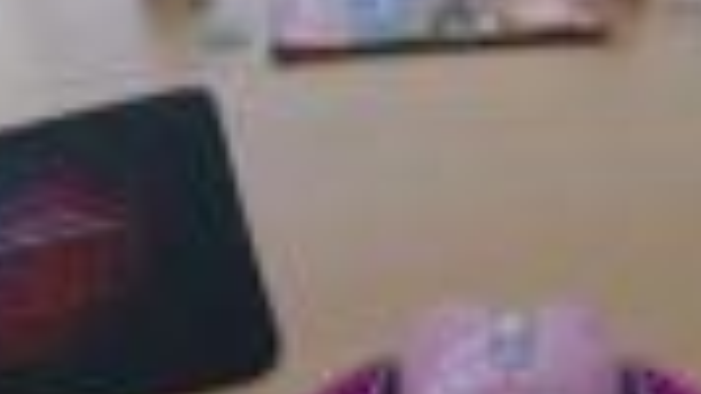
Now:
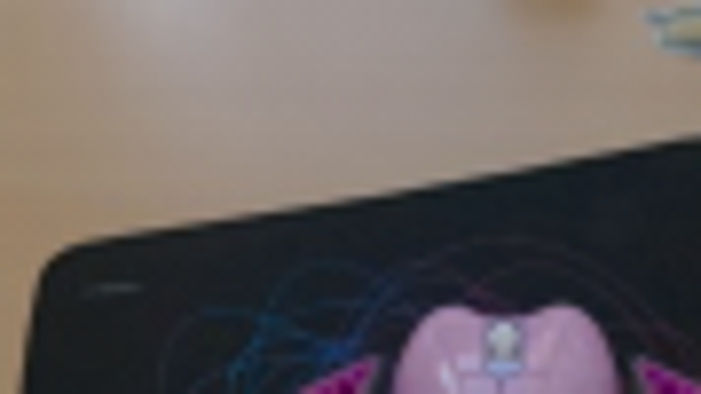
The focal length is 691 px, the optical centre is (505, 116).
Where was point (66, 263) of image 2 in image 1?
out of view
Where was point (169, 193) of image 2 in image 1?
out of view
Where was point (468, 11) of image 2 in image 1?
[95, 37]
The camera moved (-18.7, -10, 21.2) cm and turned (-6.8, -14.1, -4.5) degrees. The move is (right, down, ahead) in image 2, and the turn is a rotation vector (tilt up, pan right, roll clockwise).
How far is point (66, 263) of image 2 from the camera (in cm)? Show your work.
Match in image 1: out of view, so can't triangulate
Estimated depth ≈ 23.4 cm
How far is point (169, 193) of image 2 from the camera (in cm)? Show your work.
Match in image 1: out of view, so can't triangulate
Estimated depth ≈ 26.7 cm
